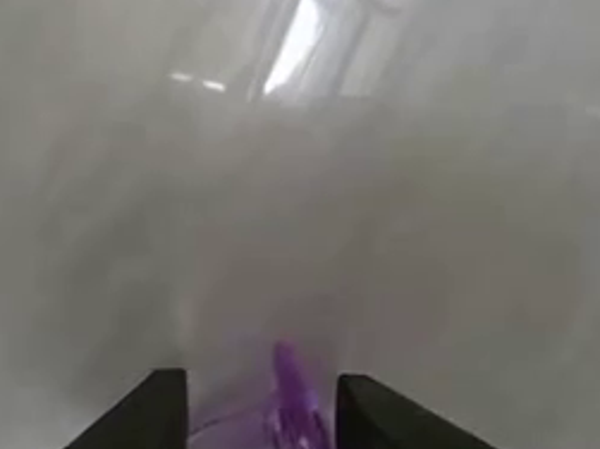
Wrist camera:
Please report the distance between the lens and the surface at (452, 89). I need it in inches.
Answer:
4.0
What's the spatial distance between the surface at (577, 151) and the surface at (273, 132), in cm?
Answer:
4.3
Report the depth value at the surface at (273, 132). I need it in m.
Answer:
0.097
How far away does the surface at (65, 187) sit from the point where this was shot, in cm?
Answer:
9.0
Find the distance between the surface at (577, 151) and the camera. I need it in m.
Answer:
0.111
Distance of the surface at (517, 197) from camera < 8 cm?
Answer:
No
